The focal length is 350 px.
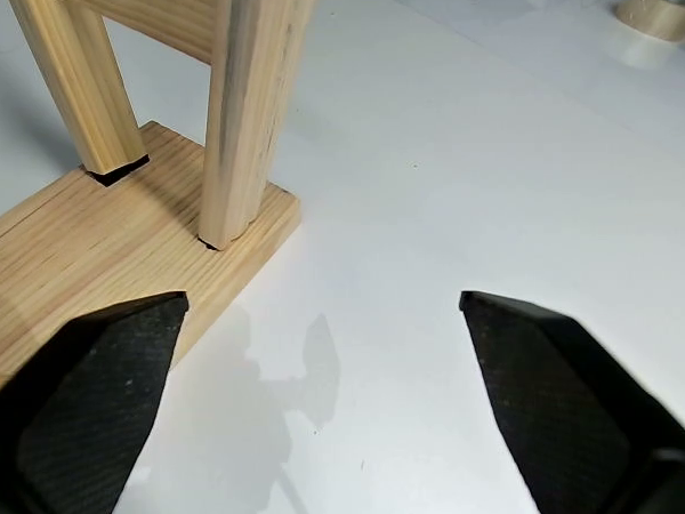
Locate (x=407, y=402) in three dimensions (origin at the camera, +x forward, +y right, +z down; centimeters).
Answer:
(18.7, 3.6, 8.0)

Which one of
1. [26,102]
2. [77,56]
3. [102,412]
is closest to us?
[102,412]

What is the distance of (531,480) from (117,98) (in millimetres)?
260

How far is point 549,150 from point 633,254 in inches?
4.82

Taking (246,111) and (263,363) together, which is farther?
(263,363)

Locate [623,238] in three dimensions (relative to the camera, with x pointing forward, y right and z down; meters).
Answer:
(0.285, 0.224, -0.014)

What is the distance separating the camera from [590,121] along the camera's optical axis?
0.382 meters

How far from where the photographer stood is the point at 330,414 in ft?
0.587

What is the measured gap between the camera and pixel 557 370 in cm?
6.2

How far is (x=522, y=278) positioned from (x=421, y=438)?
137 millimetres

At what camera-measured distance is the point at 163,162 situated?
242 mm

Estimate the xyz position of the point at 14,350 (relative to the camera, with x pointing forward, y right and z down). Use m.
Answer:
(0.158, -0.157, 0.044)

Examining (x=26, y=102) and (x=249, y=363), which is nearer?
(x=249, y=363)

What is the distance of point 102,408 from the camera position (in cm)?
6.2

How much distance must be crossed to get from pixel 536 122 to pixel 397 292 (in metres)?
0.264

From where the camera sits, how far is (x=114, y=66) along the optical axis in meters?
0.199

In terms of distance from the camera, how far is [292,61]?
149mm

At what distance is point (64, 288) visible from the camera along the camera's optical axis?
0.588 feet

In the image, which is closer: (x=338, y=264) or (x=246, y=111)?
(x=246, y=111)

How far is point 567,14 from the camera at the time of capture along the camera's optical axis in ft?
1.834

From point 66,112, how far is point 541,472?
0.265 m

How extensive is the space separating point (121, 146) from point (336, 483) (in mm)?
235

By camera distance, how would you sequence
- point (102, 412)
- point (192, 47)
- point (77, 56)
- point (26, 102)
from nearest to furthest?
point (102, 412) < point (192, 47) < point (77, 56) < point (26, 102)
